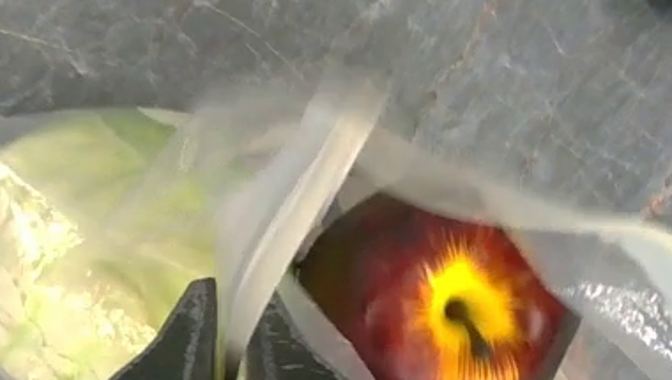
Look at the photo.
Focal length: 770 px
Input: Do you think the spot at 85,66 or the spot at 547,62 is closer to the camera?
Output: the spot at 85,66
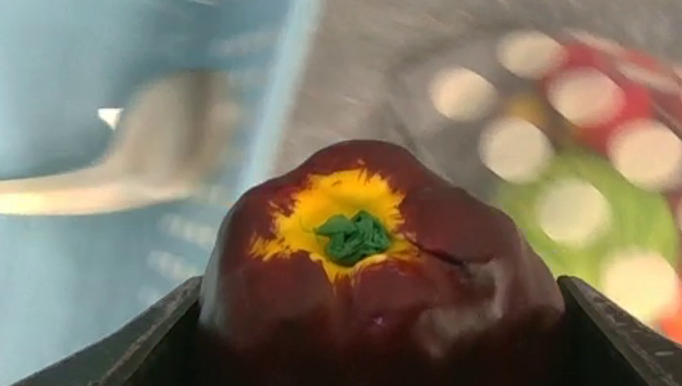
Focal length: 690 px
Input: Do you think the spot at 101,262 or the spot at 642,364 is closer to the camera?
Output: the spot at 642,364
